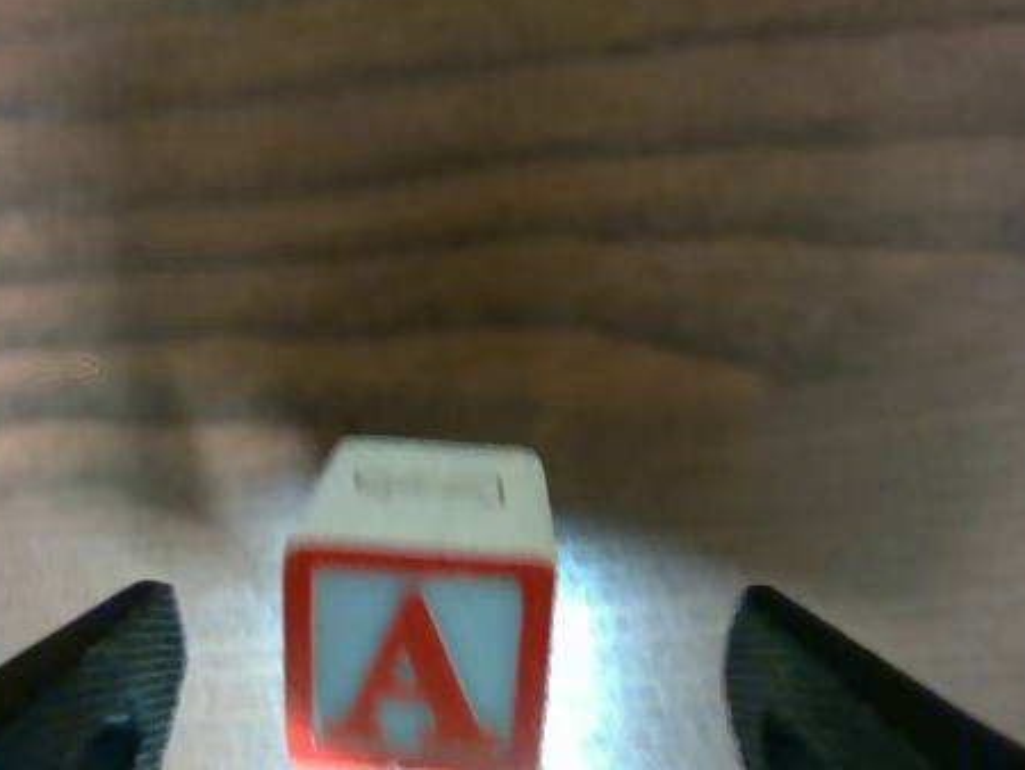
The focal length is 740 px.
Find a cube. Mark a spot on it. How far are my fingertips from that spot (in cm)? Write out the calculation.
Where the fingertips would meet: at (438, 623), depth ≈ 9.5 cm
Cube: at (420, 552), depth ≈ 8.0 cm
Forward = object depth − fingertip depth = 8.0 − 9.5 = -1.5 cm
Right of the fingertips ≈ -0.2 cm
Down from the fingertips ≈ -1.3 cm
Straight-line distance = √(forward² + right² + down²) = √((-1.5)² + (-0.2)² + (-1.3)²) = 2.0 cm
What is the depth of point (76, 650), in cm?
7.4
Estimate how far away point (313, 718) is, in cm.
8.6
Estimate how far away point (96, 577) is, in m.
0.117
